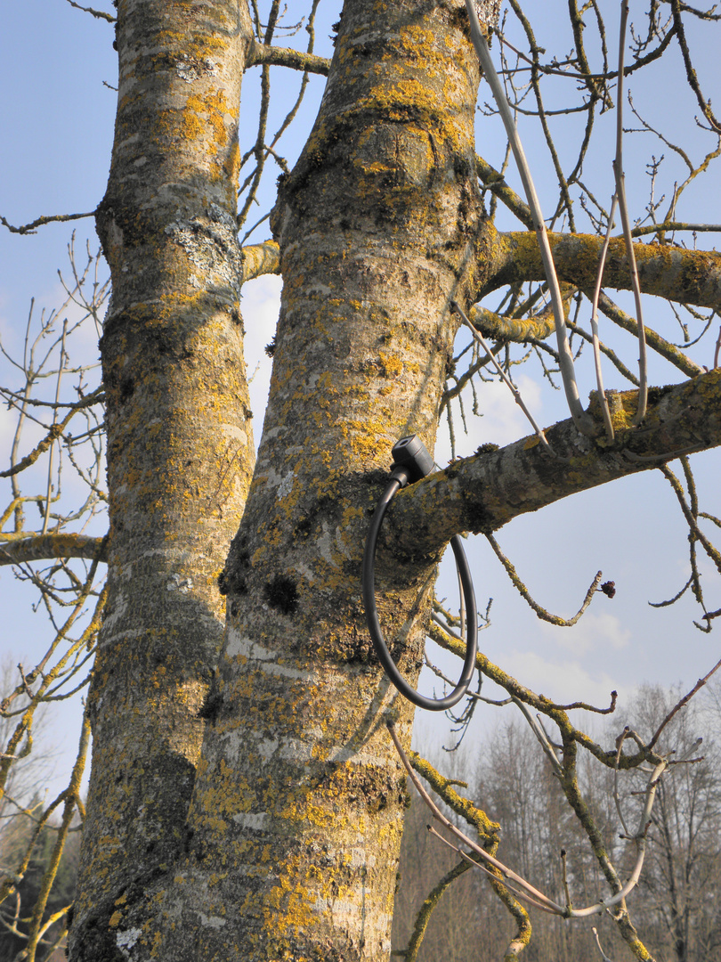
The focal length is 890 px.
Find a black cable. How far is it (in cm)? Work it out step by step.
Location: (399, 477)
Endpoints: (399, 441), (433, 710)
Size in the image = sqrt((433 - 399)^2 + (710 - 441)^2) = 271 px
True size ≈ 23.0 cm
Depth = focal length * true size / size in the image = 890 * 23.0 / 271 = 75.5 cm
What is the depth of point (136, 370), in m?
1.093
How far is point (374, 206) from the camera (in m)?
0.865
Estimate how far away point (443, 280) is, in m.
0.876
